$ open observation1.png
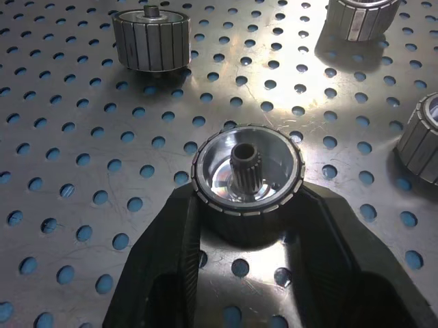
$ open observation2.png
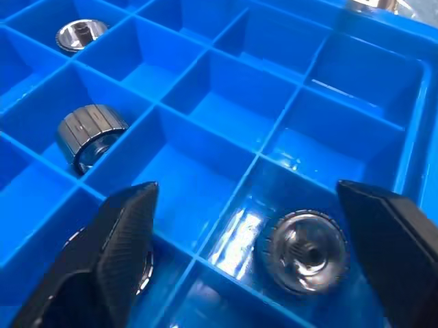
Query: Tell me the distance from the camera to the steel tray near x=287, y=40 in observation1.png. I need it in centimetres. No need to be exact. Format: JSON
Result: {"answer_cm": 15}
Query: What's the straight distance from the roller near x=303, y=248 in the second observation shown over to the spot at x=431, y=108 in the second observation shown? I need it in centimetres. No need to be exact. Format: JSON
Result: {"answer_cm": 9}
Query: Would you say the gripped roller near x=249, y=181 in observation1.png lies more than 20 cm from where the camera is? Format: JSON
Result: {"answer": false}
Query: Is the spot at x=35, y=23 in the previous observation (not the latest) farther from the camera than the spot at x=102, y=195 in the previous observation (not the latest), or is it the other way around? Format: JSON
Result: {"answer": "spot at x=35, y=23 in the previous observation (not the latest)"}
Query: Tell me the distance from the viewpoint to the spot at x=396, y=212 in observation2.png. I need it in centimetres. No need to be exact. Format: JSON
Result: {"answer_cm": 7}
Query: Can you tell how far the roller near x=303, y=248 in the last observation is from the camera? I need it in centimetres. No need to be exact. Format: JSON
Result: {"answer_cm": 10}
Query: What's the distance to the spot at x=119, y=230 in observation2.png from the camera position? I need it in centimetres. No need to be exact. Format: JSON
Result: {"answer_cm": 7}
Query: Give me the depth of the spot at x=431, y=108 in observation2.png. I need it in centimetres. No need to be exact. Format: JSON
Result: {"answer_cm": 12}
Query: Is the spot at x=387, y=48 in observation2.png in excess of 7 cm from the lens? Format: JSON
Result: {"answer": true}
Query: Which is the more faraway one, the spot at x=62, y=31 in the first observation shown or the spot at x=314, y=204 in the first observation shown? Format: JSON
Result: {"answer": "spot at x=62, y=31 in the first observation shown"}
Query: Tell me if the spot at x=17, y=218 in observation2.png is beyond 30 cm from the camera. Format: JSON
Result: {"answer": false}
